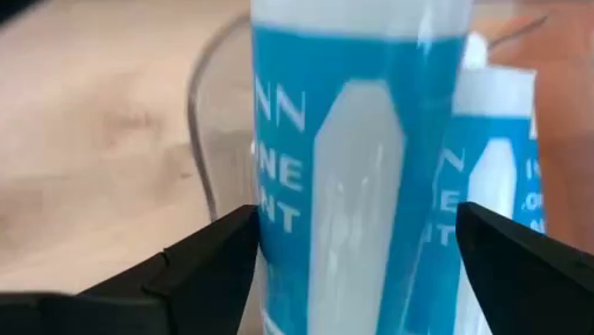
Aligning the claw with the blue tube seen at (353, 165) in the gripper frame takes 4 millimetres to the left and 24 millimetres up.
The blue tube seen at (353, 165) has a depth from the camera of 85 millimetres.
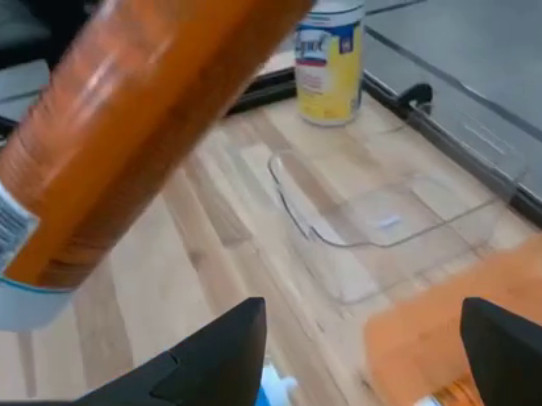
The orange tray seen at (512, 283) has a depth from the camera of 463 millimetres.
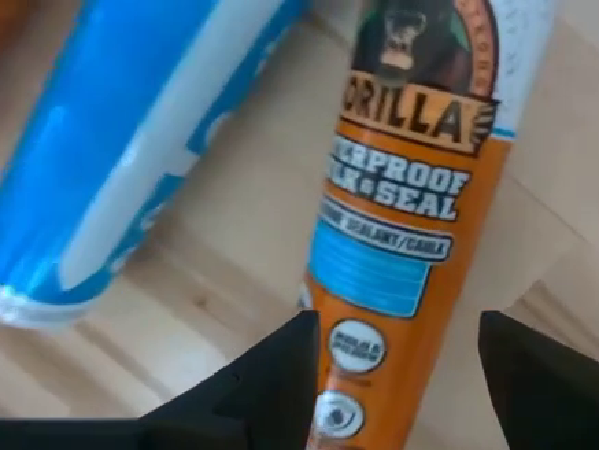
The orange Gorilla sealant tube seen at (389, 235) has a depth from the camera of 114 millimetres.
